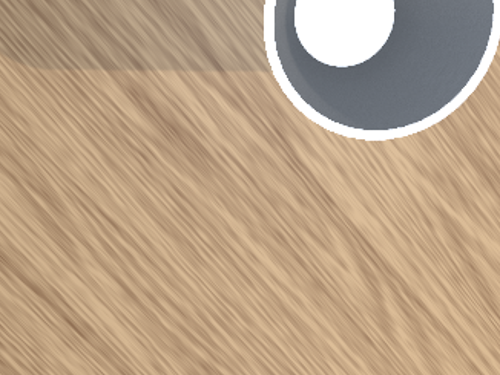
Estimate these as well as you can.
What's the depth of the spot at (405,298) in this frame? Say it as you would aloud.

thirty-five centimetres

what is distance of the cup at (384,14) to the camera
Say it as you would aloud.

thirty-one centimetres

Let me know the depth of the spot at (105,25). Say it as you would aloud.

thirty-two centimetres

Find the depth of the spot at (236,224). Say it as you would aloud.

thirty-five centimetres

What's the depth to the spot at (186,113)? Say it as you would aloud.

thirty-three centimetres

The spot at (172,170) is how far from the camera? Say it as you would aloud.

thirty-four centimetres

